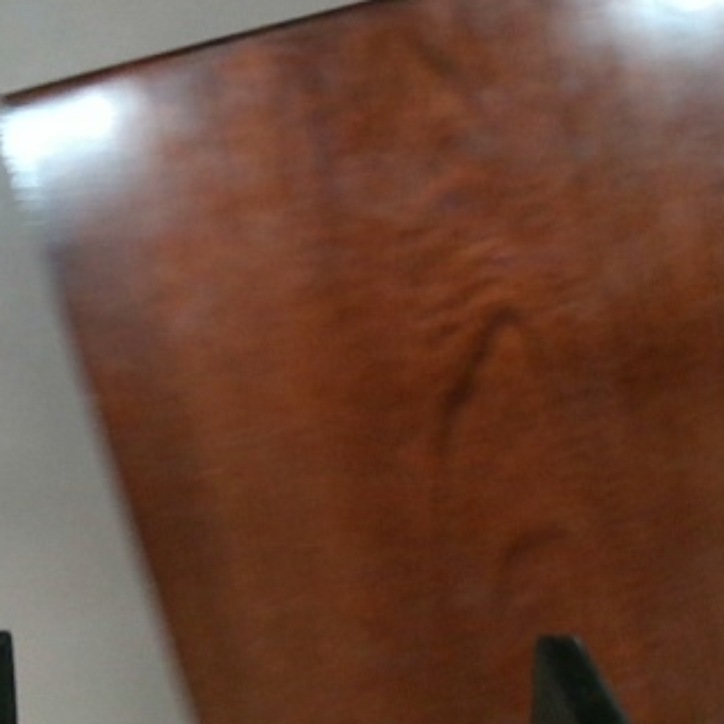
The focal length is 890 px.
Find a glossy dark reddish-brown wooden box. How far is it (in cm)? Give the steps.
Location: (415, 262)
Edge pixels: (363, 4), (527, 679)
Size in the image = √((527 - 363)² + (679 - 4)²) = 695 px
Real size ≈ 26.6 cm
Distance from the camera = focal length × real size / size in the image = 890 × 26.6 / 695 = 34.1 cm
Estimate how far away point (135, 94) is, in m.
0.305
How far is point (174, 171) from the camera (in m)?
0.311
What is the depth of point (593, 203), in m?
0.312
